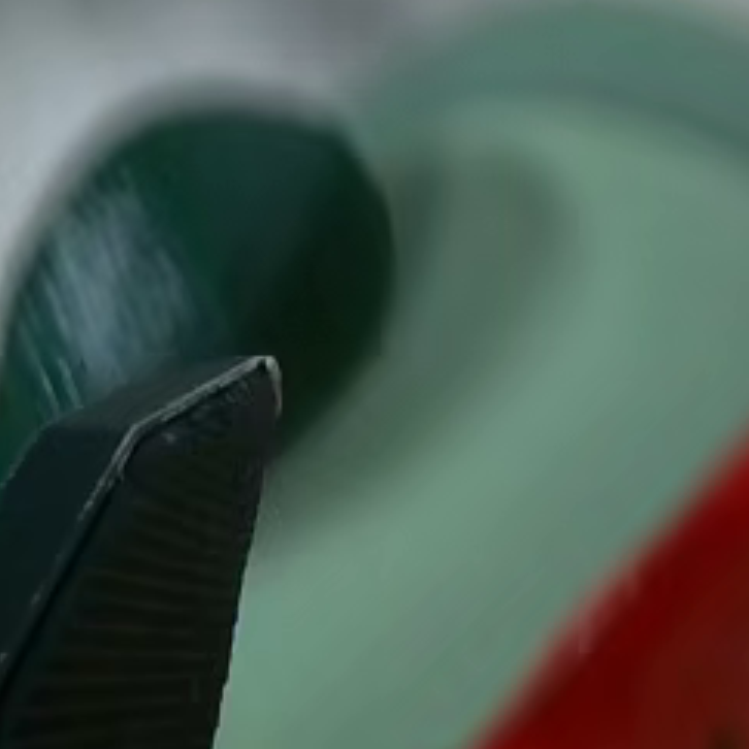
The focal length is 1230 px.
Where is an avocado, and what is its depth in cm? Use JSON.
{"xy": [181, 311], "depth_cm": 18.2}
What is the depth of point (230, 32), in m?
0.261
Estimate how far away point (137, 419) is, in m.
0.077
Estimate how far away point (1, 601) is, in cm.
6.2
